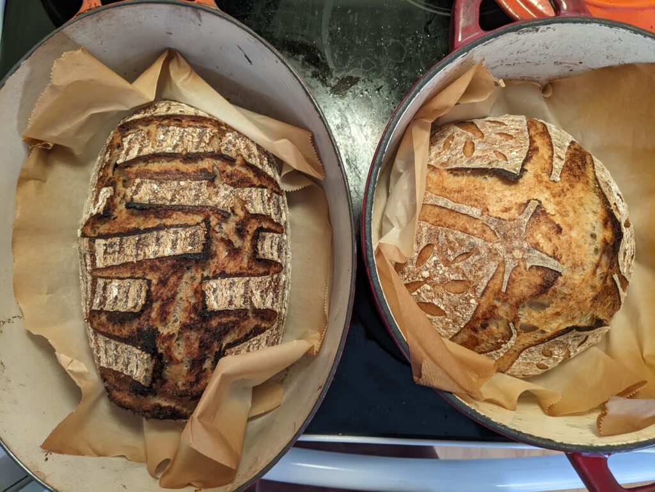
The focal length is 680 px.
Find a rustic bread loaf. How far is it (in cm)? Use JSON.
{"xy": [181, 255], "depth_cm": 49.1}
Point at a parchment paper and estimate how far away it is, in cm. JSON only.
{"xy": [59, 282], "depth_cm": 54.5}
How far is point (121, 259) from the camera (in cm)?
49.8
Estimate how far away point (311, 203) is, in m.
0.56
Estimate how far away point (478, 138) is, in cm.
51.6
